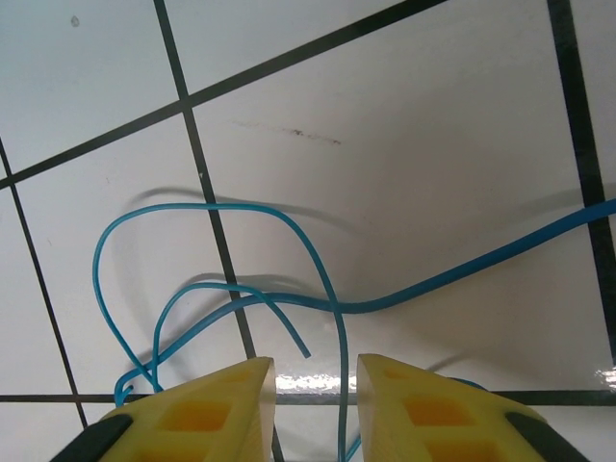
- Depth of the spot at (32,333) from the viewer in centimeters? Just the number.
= 17.5
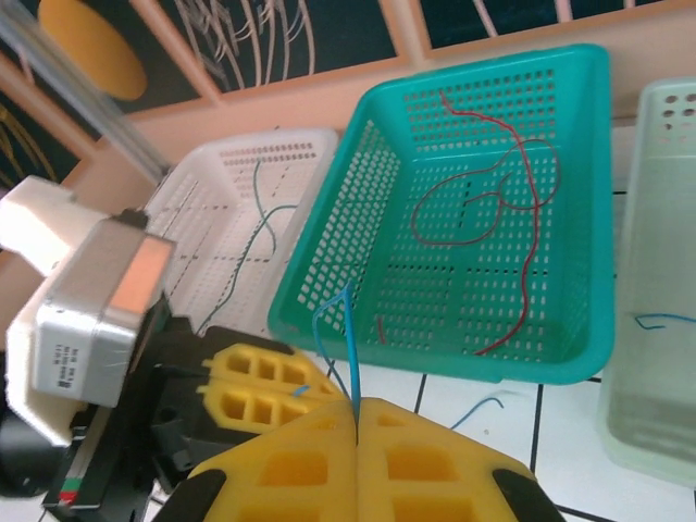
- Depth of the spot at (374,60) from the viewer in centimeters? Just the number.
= 54.6
